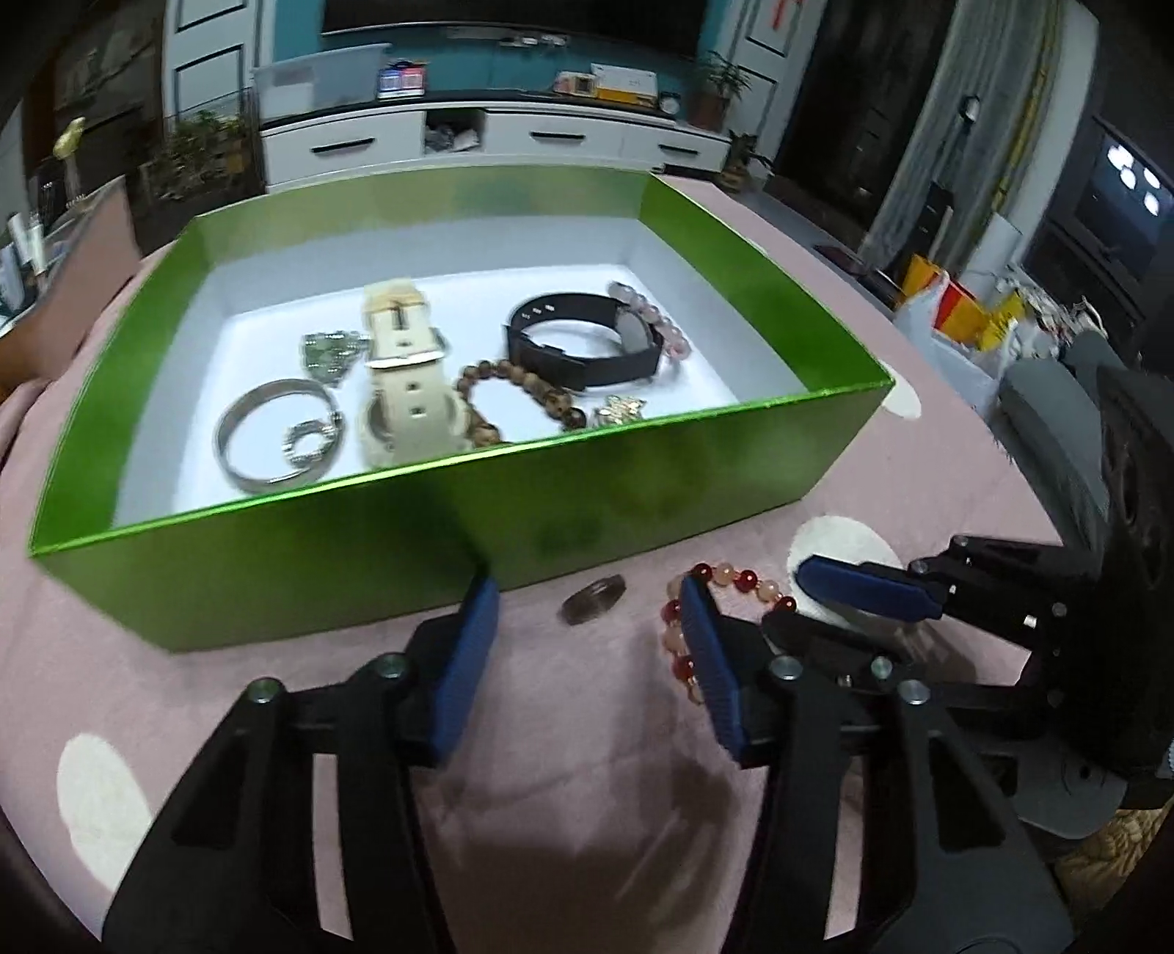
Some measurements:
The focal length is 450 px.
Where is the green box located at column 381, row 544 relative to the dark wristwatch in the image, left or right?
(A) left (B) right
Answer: (A)
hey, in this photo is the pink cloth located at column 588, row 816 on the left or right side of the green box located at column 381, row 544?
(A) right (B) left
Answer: (A)
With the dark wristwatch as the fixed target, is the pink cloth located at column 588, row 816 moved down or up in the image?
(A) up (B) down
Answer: (A)
